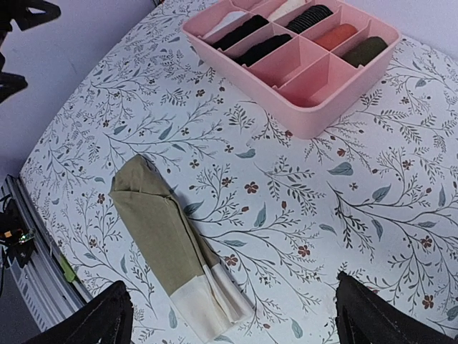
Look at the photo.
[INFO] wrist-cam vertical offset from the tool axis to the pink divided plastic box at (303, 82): Up 6 centimetres
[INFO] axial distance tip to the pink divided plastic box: 26 centimetres
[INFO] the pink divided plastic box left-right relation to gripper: Right
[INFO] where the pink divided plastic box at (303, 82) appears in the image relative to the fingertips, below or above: Above
